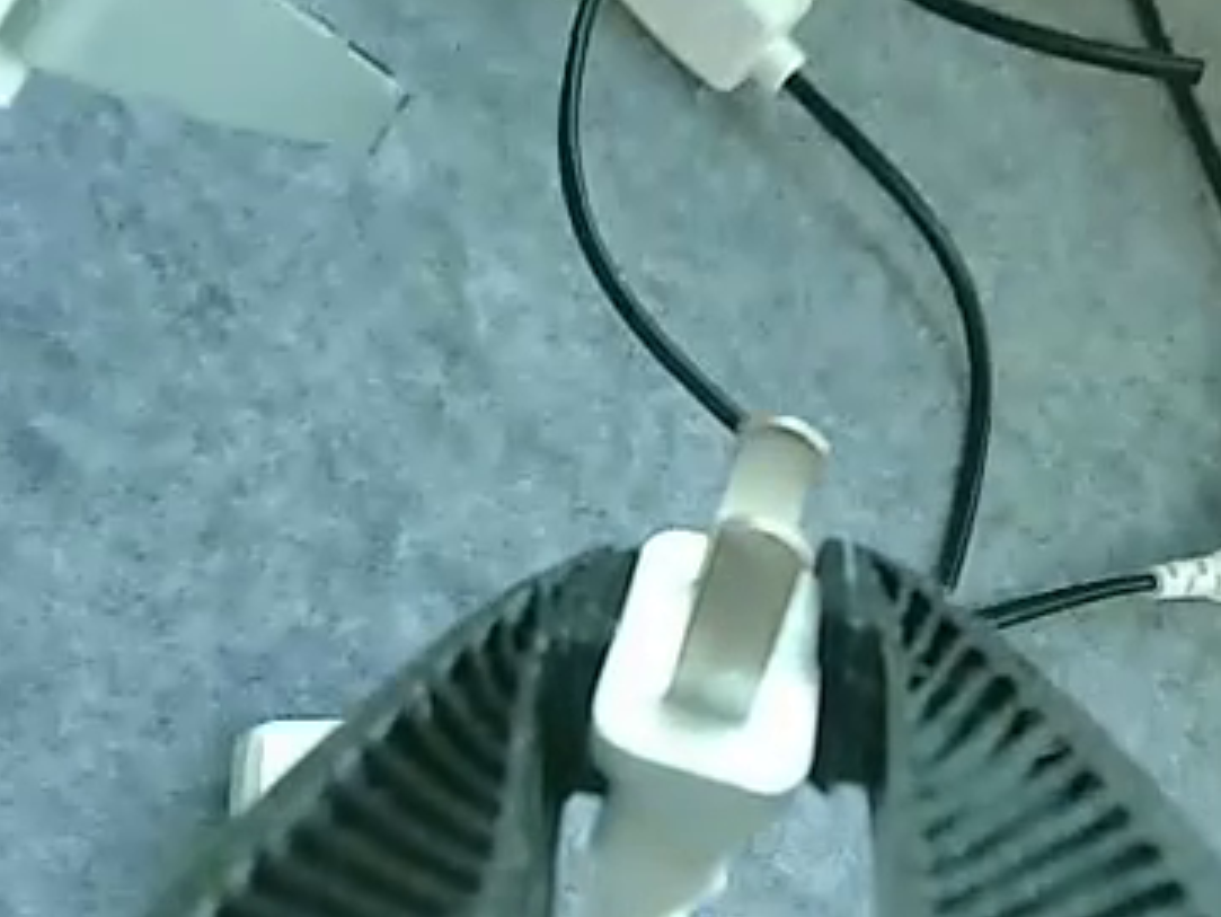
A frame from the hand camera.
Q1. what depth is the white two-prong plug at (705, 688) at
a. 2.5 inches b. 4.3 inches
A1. b

